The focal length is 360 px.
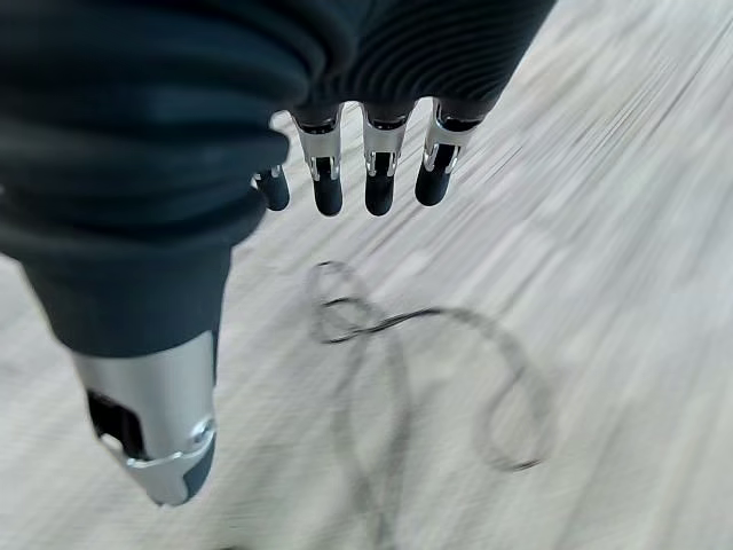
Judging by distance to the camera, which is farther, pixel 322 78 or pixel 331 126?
pixel 331 126

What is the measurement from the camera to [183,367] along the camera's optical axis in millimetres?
69

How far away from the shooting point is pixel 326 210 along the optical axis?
20.8cm

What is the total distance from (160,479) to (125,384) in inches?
1.19

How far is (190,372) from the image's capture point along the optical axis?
0.07 metres

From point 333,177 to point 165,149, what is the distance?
135 mm

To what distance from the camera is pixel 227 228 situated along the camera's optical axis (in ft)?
0.20

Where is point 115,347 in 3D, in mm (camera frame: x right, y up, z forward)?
(-39, -9, 60)

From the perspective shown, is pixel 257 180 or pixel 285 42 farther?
pixel 257 180

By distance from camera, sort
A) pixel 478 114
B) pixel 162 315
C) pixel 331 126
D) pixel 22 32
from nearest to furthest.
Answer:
pixel 22 32 < pixel 162 315 < pixel 478 114 < pixel 331 126

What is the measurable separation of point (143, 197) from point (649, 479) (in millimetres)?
376

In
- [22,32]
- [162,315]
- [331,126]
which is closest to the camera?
[22,32]

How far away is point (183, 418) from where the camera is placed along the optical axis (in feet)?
0.24

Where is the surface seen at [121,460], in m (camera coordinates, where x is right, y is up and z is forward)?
(-0.048, -0.035, 0.076)

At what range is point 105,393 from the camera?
6.5 cm

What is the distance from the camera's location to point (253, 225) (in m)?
0.07

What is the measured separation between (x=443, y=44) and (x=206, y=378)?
3.44 inches

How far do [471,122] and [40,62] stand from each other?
0.11 meters

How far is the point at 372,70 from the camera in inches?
3.26

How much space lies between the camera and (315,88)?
0.08 m

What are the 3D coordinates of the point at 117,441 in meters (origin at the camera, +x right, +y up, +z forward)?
(-0.046, -0.030, 0.072)

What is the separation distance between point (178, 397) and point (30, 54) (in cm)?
5.6
